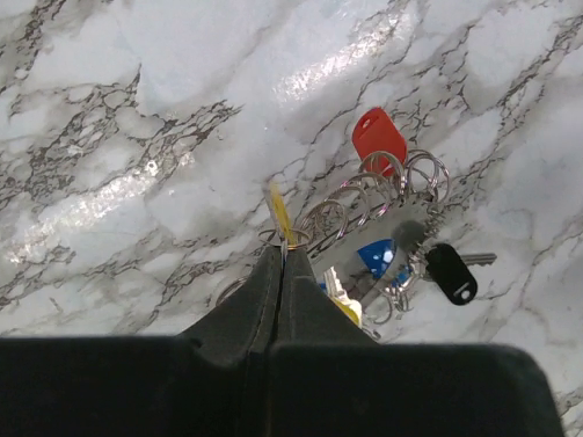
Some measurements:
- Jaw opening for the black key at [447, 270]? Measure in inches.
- A grasp on the black key at [447, 270] requires a jaw opening of about 0.8 inches.
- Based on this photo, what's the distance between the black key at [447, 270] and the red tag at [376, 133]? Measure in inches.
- The actual distance between the black key at [447, 270] and the red tag at [376, 133] is close to 3.7 inches.
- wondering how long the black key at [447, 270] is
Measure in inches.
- The estimated length of the black key at [447, 270] is 1.6 inches.
